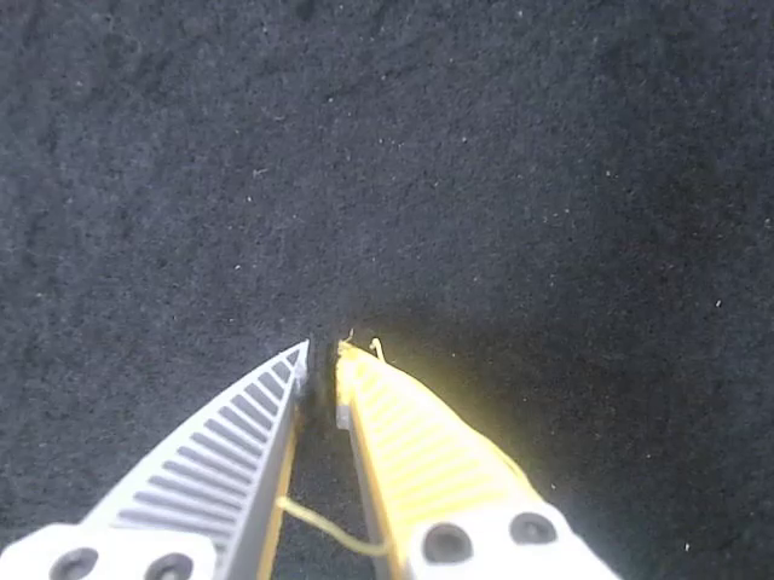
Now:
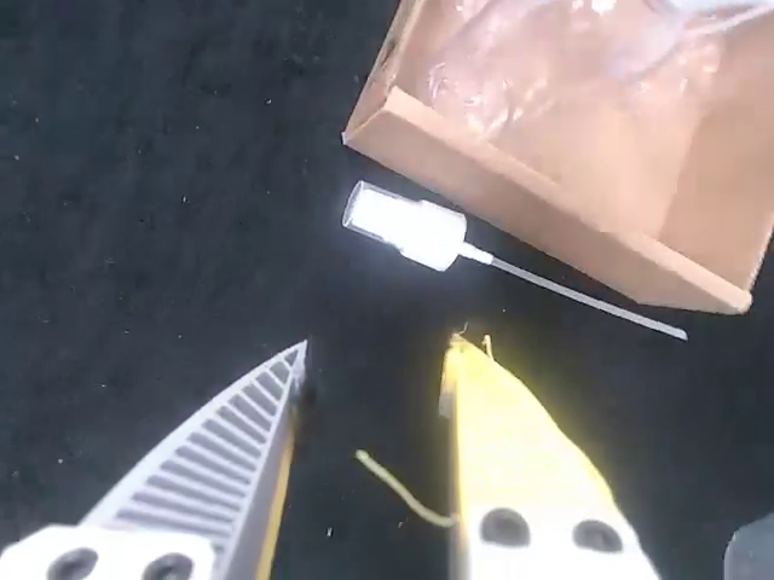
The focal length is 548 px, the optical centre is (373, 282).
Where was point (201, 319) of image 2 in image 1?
[681, 417]
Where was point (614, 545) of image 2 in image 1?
on the gripper
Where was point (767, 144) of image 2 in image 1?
out of view
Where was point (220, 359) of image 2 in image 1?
[685, 469]
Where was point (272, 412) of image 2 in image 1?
on the gripper
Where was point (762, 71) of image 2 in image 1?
out of view
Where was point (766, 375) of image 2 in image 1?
out of view
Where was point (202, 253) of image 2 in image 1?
[711, 337]
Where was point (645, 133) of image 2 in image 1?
out of view
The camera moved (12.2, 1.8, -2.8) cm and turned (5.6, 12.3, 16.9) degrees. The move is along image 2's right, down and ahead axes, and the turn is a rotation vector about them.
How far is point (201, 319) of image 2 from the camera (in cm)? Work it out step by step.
Match in image 1: (681, 417)
Lens distortion: small
Corrected for the turn = (681, 417) rotated by (-5.6, -12.3, -16.9) degrees = (577, 386)
Parallax in x = 577 - 201 = 376 px
Pixels from centre = 577 - 373 = 204 px
Depth = (focal length * move right - pixels from centre * move ahead) / parallax = (548 * 12.2 - 204 * (-2.8)) / 376 = (6685.6 - (-571.2)) / 376 = 7256.8 / 376 = 19.3 cm
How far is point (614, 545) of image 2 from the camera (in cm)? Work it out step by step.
Match in image 1: it moves with the camera, so can't triangulate
Depth by eye ≈ 7.6 cm
